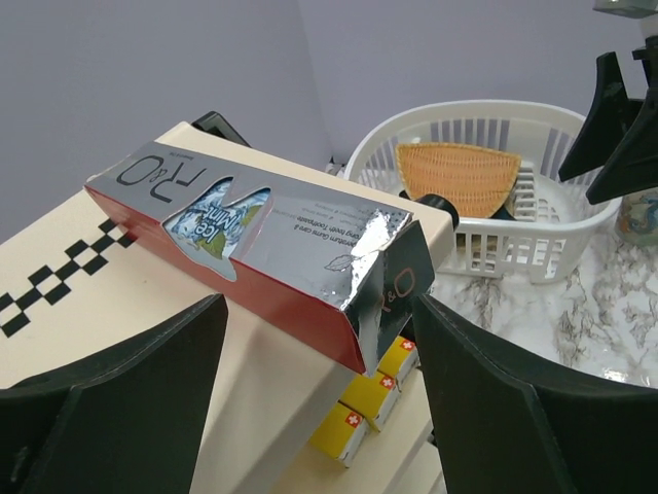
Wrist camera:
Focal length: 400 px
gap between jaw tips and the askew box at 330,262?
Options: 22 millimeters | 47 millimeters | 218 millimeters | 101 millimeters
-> 22 millimeters
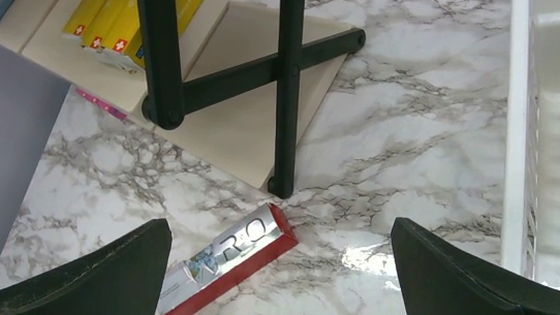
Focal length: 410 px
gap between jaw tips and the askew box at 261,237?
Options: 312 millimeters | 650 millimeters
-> 312 millimeters
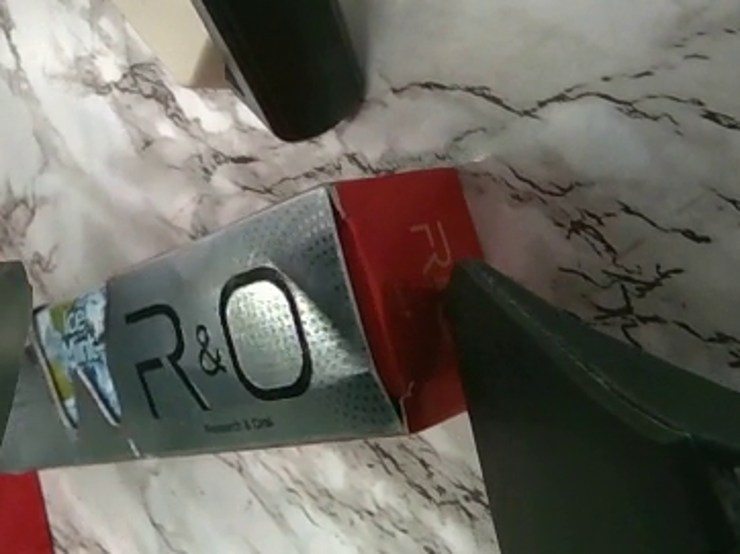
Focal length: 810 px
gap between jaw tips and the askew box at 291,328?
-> 14 millimeters
